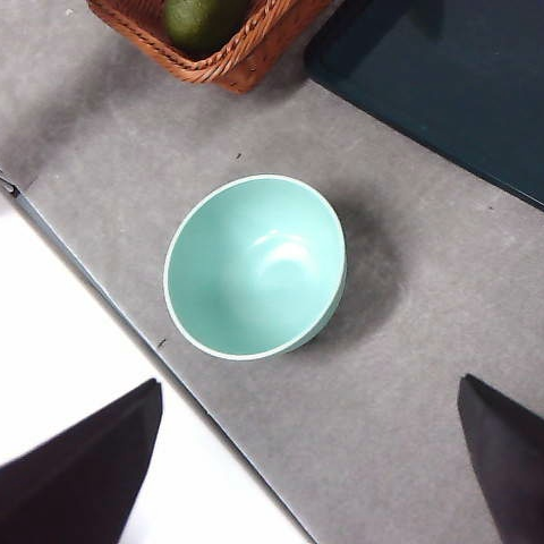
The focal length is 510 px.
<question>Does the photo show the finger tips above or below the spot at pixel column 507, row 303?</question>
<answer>Below.</answer>
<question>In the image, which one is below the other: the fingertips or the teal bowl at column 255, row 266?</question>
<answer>The fingertips.</answer>
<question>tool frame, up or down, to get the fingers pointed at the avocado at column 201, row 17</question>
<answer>Up.</answer>
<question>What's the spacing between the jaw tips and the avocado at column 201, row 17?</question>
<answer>38.0 cm.</answer>
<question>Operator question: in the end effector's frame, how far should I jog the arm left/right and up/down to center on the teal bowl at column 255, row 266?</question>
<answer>Left 4.0 cm / down 5.9 cm.</answer>
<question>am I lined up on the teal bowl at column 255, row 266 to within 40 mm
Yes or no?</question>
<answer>No.</answer>
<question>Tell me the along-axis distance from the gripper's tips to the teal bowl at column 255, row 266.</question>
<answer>24.0 cm.</answer>
